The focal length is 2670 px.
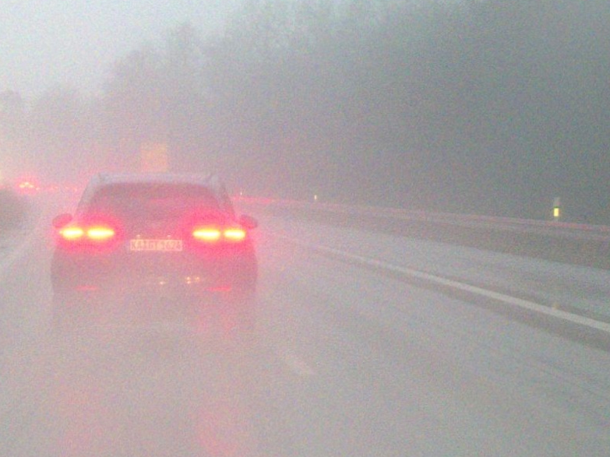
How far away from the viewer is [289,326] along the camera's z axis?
2291 centimetres

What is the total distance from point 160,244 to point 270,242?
0.94m

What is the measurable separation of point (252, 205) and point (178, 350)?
1393mm

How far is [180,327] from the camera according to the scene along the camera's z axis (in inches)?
892

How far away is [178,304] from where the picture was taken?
22713mm

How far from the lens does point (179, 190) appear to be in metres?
22.7

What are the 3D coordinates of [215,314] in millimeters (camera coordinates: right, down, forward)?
(-764, 728, 22762)

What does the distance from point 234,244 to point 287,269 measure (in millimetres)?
554

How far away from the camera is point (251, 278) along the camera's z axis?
22.7 meters

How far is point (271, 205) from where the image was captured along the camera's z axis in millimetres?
22860

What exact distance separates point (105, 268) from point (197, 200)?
0.98 metres

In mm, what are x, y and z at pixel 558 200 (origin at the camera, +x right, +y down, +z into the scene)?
(5519, -604, 58659)

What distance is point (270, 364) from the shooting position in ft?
74.5

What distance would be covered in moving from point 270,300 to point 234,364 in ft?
2.10

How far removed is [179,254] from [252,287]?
27.3 inches

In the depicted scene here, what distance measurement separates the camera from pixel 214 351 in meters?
22.6

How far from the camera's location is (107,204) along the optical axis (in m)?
22.7

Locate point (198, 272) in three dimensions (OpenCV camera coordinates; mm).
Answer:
(-906, 374, 22708)
